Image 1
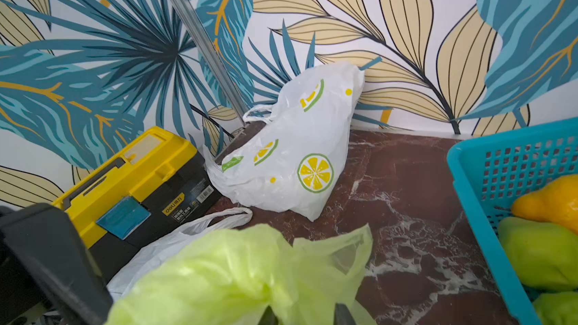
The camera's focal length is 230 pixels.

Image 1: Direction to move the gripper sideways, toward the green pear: right.
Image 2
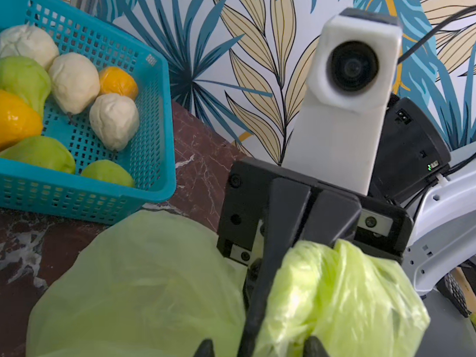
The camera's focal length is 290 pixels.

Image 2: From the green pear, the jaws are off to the right as seen in the photo.
